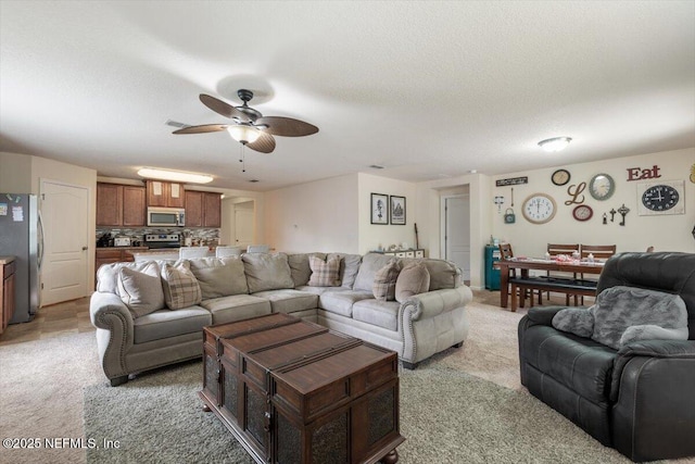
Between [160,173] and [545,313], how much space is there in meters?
6.39

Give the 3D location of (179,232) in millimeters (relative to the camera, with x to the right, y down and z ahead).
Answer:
(-3957, 0, 7340)

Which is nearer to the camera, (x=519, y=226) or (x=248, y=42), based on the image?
(x=248, y=42)

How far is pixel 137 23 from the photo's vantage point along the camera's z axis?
1710 mm

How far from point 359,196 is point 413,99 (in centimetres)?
339

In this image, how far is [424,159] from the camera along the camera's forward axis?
16.1ft

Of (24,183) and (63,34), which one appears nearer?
(63,34)

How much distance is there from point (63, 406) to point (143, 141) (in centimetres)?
300

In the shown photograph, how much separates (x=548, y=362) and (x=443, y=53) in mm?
2126

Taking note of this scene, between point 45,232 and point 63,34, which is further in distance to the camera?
point 45,232

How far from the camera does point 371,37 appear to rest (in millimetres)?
1849

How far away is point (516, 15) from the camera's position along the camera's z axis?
1.67 metres

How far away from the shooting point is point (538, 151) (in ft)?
14.7

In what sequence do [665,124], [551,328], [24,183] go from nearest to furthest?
[551,328] < [665,124] < [24,183]

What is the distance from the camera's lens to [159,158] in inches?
189

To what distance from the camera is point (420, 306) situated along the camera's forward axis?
2662mm

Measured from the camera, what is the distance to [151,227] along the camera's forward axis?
6910mm

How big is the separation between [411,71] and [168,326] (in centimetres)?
282

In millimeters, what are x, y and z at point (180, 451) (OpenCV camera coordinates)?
(-903, 1189, 1687)

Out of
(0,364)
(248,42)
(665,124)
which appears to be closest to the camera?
(248,42)

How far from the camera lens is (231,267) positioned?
145 inches

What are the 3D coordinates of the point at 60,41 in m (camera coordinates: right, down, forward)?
(-1.72, -1.14, 1.86)

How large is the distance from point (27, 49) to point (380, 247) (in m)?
5.53
